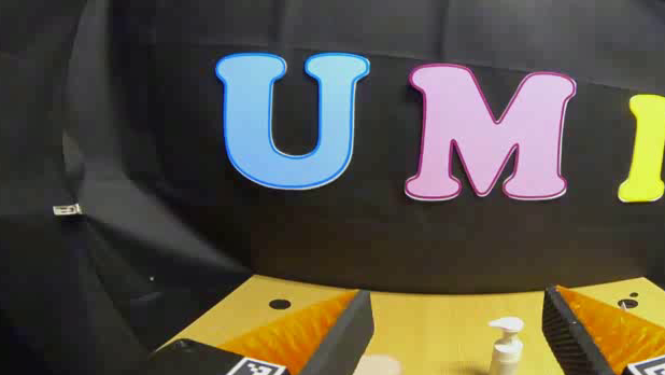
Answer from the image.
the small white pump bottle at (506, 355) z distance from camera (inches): 16.2
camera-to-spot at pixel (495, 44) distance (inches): 23.5
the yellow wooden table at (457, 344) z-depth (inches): 24.3
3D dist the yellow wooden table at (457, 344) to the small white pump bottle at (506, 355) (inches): 8.6
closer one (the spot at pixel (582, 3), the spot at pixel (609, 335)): spot at pixel (609, 335)
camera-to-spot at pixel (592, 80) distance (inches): 22.4
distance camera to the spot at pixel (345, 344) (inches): 4.6
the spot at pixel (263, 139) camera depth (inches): 29.3
